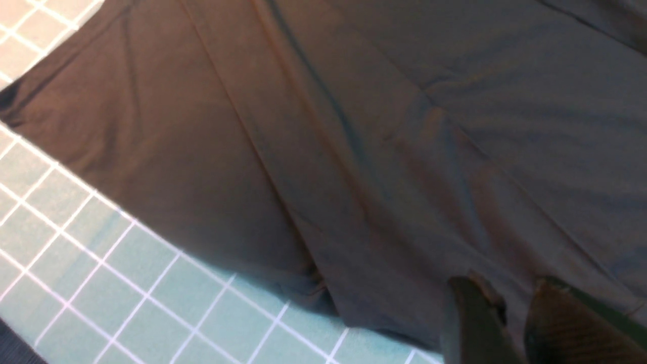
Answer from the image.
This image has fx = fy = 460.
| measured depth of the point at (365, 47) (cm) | 45.0 |
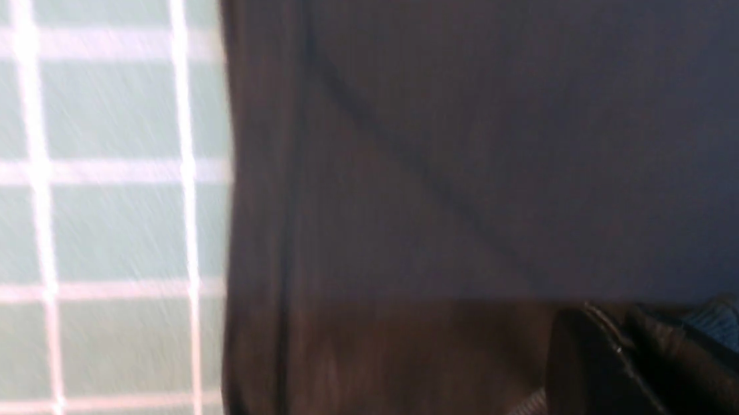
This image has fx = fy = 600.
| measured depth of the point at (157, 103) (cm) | 21.8 |
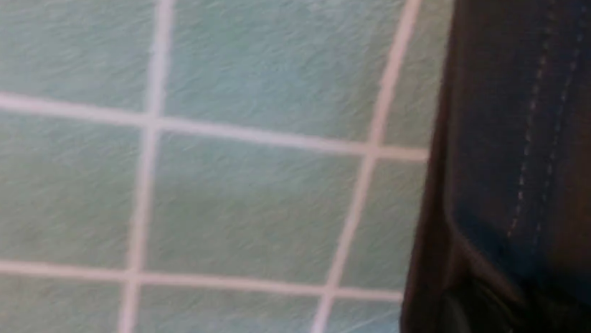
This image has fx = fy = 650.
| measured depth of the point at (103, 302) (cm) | 15.6 |
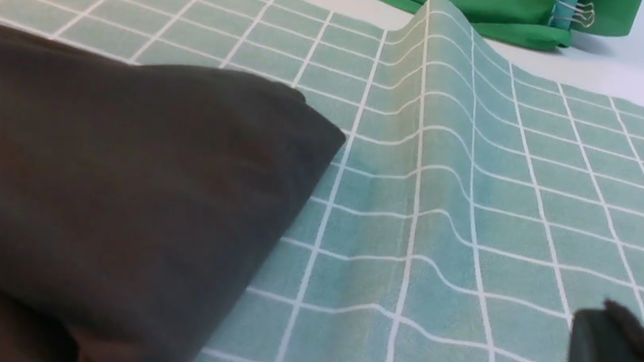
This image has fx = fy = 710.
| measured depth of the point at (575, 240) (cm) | 43.1 |
